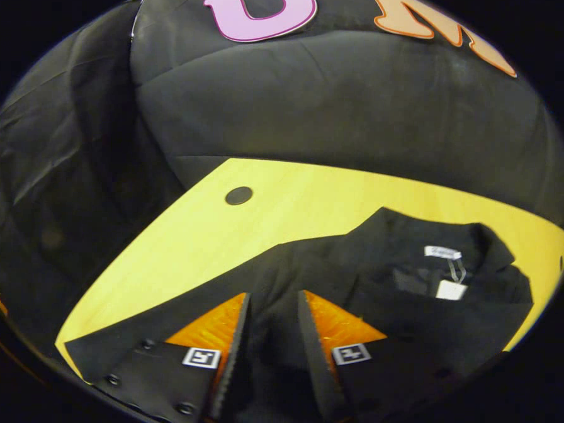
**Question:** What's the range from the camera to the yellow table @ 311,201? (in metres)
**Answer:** approx. 0.310 m

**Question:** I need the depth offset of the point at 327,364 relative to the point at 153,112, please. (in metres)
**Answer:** approx. -0.456 m

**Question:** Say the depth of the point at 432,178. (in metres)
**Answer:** approx. 0.386 m

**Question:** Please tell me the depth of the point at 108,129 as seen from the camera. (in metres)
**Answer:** approx. 0.480 m

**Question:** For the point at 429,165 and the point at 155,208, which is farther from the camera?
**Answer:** the point at 155,208

